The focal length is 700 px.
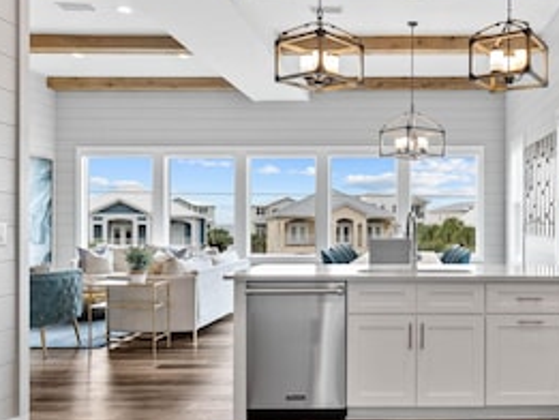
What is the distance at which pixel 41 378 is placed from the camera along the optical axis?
229 inches

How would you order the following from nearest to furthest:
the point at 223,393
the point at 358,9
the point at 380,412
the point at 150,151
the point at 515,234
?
the point at 380,412
the point at 223,393
the point at 358,9
the point at 515,234
the point at 150,151

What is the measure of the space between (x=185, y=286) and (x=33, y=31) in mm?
3286

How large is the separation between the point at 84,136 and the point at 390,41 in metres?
4.89

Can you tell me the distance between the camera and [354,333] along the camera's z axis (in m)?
4.15

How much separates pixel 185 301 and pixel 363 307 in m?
3.41

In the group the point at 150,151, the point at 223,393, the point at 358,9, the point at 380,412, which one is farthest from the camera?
the point at 150,151

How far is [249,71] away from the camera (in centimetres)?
821

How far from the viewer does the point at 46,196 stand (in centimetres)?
1038

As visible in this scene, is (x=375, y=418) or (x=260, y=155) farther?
(x=260, y=155)

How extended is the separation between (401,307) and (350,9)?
3.66 meters

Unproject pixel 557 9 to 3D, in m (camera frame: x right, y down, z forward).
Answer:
(2.64, -1.91, 6.34)

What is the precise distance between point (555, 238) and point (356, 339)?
3.13 meters

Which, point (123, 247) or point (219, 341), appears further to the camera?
point (123, 247)

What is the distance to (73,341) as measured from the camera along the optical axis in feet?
24.8

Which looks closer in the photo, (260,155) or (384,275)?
(384,275)

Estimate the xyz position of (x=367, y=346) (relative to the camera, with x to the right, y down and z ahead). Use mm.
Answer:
(528, 807, 4128)

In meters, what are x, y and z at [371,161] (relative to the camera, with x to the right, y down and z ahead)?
(1.34, -0.69, 10.02)

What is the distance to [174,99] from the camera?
10293 mm

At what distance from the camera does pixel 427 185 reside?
9.98 meters

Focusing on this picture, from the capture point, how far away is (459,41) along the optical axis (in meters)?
7.45

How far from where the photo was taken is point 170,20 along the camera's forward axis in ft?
20.8

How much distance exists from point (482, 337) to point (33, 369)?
3865 mm
